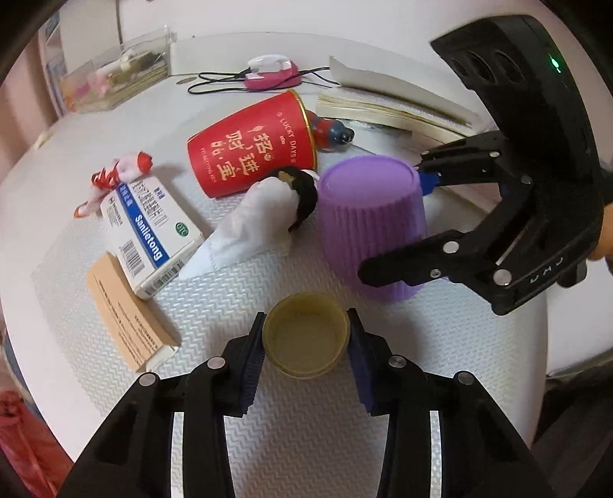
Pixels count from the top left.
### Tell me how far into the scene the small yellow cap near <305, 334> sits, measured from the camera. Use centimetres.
10.6

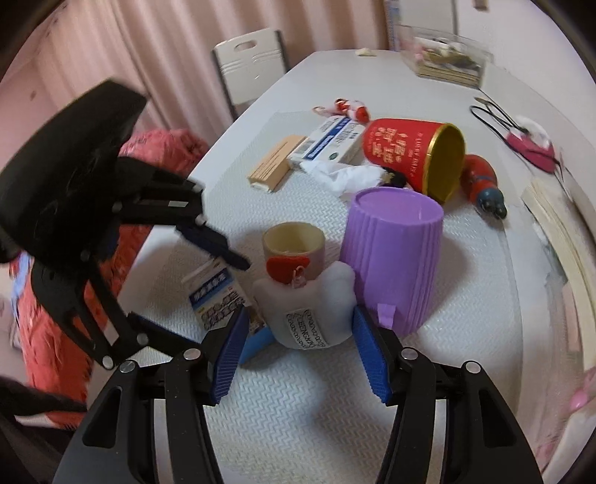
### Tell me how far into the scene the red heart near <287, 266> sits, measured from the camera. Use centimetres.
12.3

